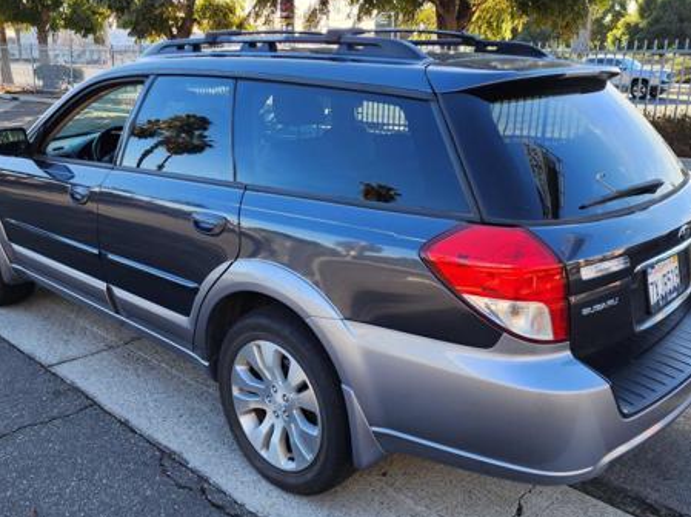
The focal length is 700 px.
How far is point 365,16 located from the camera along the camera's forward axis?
1154cm

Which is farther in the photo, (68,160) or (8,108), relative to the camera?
(8,108)

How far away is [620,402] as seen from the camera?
228 centimetres

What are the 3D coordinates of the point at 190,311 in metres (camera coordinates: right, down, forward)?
(-0.69, 0.24, 3.12)

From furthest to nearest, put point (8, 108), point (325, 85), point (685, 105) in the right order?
point (8, 108)
point (685, 105)
point (325, 85)

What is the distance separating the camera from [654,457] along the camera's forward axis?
3150 mm

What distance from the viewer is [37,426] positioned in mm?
3328

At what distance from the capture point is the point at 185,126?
3.24 metres

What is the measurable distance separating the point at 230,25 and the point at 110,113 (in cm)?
1606

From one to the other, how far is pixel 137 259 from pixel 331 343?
131 cm

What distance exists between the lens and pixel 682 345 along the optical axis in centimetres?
273

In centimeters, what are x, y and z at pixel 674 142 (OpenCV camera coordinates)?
(511, -181, 1099)

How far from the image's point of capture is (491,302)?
7.09 ft

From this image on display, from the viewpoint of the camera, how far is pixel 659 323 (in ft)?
8.78

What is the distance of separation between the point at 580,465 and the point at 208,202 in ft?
5.75

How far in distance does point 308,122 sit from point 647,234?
4.31 ft

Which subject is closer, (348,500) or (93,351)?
(348,500)

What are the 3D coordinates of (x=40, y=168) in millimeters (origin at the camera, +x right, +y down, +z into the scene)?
(-1753, -518, 4000)

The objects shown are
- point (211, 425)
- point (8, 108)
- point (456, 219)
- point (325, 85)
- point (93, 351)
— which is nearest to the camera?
point (456, 219)

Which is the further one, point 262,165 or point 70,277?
point 70,277

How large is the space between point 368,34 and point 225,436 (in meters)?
2.00

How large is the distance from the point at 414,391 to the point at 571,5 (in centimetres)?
1042

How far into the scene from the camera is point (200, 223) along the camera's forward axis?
2965 mm
